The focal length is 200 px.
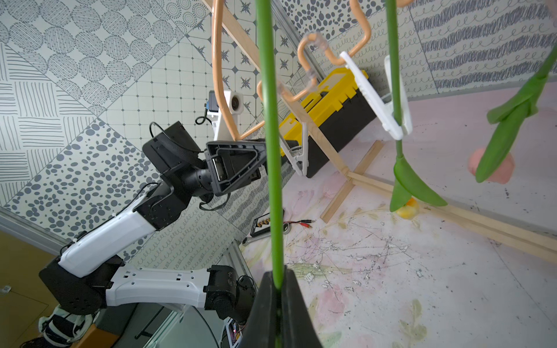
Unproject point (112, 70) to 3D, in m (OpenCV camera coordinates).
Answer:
(-0.474, -0.269, 0.565)

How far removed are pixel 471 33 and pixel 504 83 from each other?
5.45 inches

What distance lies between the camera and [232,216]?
79.3 cm

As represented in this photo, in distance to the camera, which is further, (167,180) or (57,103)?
(57,103)

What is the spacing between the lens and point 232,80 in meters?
0.710

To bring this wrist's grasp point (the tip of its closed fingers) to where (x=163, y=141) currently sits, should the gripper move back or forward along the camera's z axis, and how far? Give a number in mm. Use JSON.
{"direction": "forward", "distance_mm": 204}

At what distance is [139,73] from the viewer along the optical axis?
592 mm

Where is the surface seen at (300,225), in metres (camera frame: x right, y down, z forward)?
(0.077, 0.157, 0.598)

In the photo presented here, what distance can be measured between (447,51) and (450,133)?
19.9 centimetres

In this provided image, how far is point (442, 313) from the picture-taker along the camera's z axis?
0.284 meters

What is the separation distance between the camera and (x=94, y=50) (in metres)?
0.541

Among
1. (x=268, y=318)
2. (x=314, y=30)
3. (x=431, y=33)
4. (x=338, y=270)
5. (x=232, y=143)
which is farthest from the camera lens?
(x=314, y=30)

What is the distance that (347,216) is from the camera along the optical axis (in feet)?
1.646

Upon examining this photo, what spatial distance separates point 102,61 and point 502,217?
0.952 metres

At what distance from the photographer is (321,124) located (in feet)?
2.044

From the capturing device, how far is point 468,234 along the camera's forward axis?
0.319 metres

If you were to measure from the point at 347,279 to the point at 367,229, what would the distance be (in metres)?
0.111

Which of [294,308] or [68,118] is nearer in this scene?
[294,308]

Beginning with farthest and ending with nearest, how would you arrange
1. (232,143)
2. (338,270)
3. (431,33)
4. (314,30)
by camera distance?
(314,30) → (431,33) → (338,270) → (232,143)

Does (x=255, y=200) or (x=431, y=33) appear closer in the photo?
(x=431, y=33)

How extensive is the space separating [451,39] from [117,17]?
878mm

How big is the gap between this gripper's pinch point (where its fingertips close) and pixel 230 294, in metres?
0.434

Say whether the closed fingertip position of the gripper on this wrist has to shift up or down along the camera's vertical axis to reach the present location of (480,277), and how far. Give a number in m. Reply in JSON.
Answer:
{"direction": "down", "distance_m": 0.094}

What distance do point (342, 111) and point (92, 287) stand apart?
73.3cm

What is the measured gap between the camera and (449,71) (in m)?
0.513

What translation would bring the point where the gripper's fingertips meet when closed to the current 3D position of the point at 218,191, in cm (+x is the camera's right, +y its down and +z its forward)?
(-7.3, -2.5, 15.2)

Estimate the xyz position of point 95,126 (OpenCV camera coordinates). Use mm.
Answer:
(-528, -120, 568)
